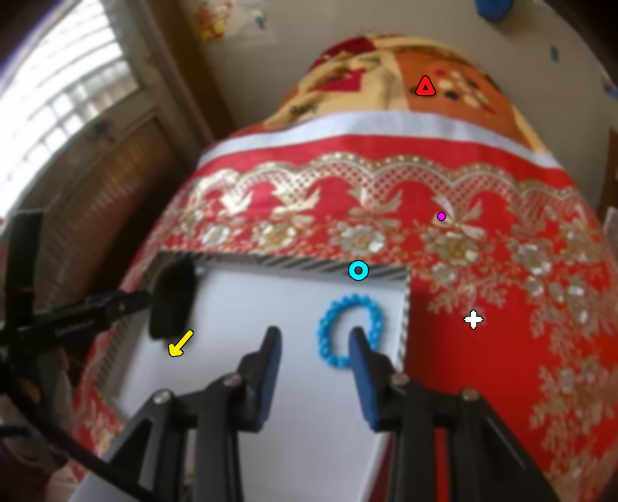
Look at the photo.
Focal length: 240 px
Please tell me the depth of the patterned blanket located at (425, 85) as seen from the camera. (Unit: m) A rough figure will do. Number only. 0.30
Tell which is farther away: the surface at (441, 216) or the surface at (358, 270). surface at (441, 216)
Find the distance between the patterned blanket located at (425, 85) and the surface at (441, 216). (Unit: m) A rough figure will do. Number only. 0.30
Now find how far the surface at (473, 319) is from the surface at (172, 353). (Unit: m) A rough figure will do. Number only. 0.32
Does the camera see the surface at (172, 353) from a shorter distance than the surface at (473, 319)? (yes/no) no
